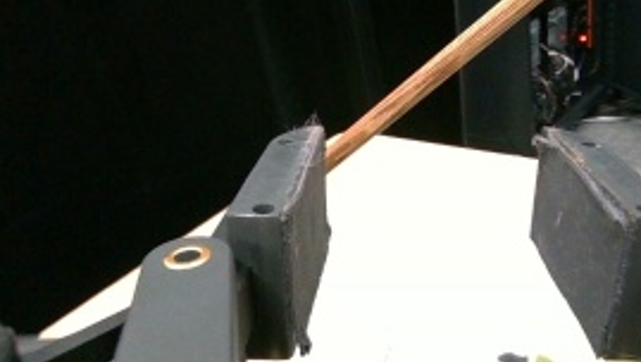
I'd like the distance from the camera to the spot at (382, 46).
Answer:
1.56 m.
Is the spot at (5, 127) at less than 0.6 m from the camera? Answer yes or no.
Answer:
No.
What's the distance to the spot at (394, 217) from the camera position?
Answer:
0.52 m.
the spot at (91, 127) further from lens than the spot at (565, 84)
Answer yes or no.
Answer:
No.
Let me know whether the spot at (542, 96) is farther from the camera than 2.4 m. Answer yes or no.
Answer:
No.
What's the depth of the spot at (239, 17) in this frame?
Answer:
1.28 m.
